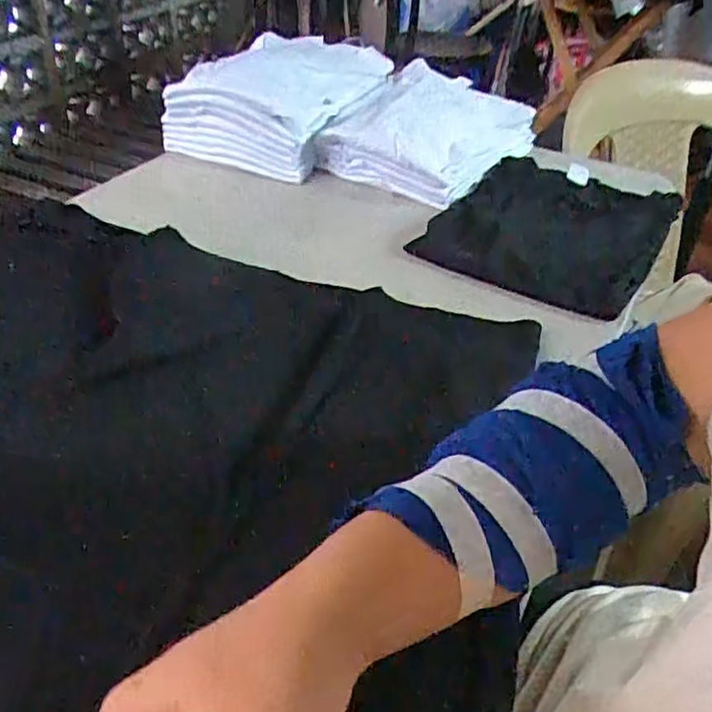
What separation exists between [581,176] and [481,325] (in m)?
0.328

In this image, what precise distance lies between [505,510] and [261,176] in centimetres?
62.1

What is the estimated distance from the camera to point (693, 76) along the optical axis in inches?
43.97

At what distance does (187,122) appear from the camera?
2.752 feet

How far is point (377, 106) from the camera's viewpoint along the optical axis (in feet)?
2.667

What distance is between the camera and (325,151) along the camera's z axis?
0.815m

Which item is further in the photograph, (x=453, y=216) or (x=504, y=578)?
(x=453, y=216)

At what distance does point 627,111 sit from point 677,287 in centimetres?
35.3

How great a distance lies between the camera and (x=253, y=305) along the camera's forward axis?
1.874 feet

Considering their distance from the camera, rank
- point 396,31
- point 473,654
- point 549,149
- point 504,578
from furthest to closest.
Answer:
1. point 396,31
2. point 549,149
3. point 473,654
4. point 504,578

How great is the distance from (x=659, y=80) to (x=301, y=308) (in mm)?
865

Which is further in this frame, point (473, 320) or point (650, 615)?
point (473, 320)

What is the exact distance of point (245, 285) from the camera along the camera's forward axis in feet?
1.959

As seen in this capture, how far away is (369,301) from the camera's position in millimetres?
606

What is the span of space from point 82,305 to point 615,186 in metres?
0.613

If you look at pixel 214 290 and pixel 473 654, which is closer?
pixel 473 654

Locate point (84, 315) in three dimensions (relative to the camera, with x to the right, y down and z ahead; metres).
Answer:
(-0.227, -0.033, 0.549)

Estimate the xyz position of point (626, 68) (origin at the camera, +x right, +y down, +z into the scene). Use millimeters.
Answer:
(447, -475, 1086)

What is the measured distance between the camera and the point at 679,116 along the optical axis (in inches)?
43.93

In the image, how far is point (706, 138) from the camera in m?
1.165

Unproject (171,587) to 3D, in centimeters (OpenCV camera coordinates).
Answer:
(-15.6, 19.6, 55.6)

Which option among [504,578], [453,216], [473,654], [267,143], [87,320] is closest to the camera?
[504,578]

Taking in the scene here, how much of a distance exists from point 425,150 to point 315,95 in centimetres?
15.5
